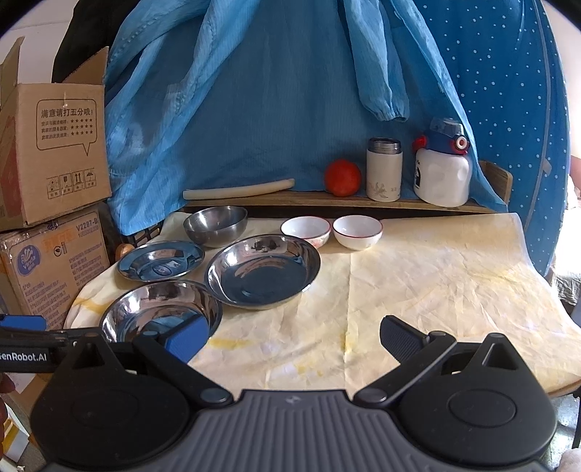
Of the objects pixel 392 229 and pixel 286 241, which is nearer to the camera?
pixel 286 241

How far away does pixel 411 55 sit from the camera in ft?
1.104

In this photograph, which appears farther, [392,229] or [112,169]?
[392,229]

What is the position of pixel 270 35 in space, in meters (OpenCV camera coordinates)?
(-0.049, -0.423, 0.379)

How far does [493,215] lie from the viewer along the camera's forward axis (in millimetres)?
389

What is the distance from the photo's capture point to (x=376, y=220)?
0.447m

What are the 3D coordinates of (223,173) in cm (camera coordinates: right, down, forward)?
(-14.9, -17.6, 52.1)

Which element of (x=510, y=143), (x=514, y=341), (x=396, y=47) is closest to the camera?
(x=514, y=341)

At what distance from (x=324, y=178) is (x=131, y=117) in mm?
360

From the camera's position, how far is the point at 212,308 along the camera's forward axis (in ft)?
0.991

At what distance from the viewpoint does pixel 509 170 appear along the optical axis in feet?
1.387

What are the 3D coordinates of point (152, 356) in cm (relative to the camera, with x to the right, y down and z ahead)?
(-4.4, 3.0, 7.1)

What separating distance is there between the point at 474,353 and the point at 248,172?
0.520 m

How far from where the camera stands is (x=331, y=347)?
0.266 metres

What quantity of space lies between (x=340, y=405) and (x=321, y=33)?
0.506m

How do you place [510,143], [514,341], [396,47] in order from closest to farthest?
[514,341]
[396,47]
[510,143]

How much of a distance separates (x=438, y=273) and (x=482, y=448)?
0.365 meters

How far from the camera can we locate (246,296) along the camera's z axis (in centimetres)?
33.9

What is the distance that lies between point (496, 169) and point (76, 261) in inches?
29.68

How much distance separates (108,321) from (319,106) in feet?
1.533

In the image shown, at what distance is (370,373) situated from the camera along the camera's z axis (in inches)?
8.64

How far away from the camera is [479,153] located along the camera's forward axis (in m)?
0.435

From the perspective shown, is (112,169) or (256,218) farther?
(256,218)
